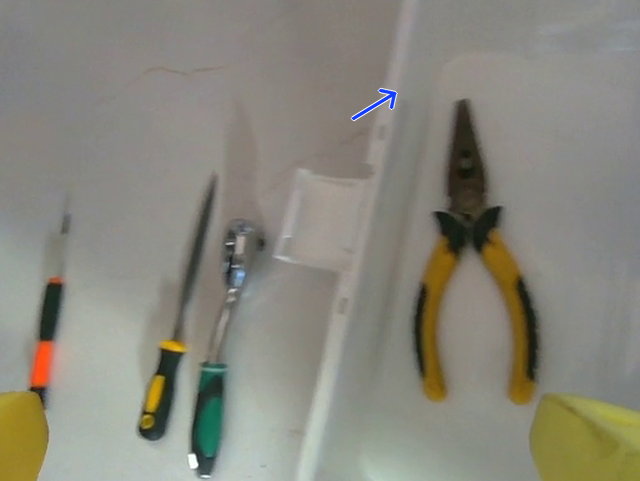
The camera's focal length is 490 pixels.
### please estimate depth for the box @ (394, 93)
~0.223 metres.

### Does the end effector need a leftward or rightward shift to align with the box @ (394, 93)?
Right.

